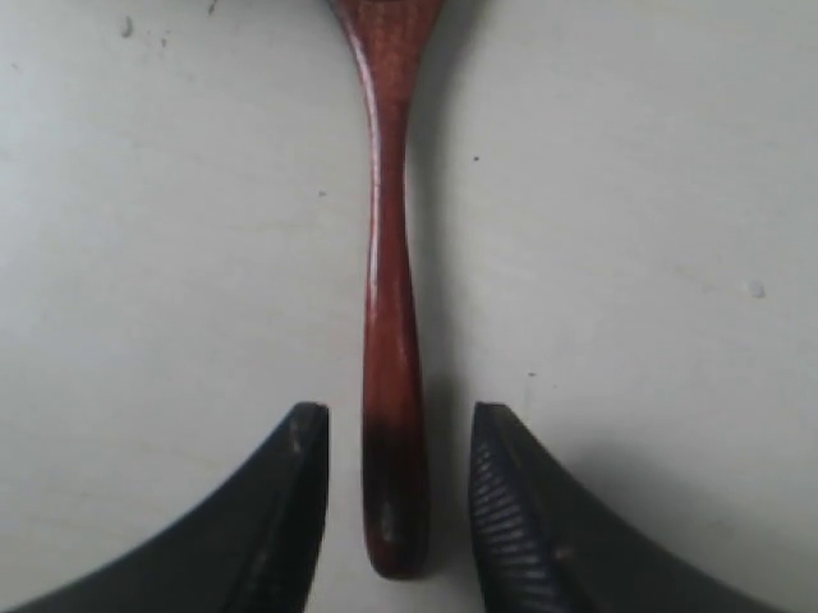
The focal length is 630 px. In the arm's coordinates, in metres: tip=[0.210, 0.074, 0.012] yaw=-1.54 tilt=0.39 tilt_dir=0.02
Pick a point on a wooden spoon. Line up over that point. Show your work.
Wooden spoon: pixel (387, 31)
Where the gripper would land: (402, 428)
Offset right in the picture ~ -0.005 m
Offset up in the picture ~ 0.089 m
Picture right, in the arm's axes = (cos(yaw), sin(yaw)) = (cos(-1.54), sin(-1.54)) = (0.031, -1.000)
Picture up, in the arm's axes = (-sin(yaw), cos(yaw)) = (1.000, 0.031)
Move = offset right * picture right + offset up * picture up = -0.005 * (0.031, -1.000) + 0.089 * (1.000, 0.031) = (0.089, 0.008) m
Goal = tip + move = (0.210, 0.074) + (0.089, 0.008) = (0.299, 0.082) m
Length of the move = sqrt(0.089**2 + 0.008**2) = 0.089 m
Already lined up (within 0.02 m)? 0.089 >= 0.02, so no
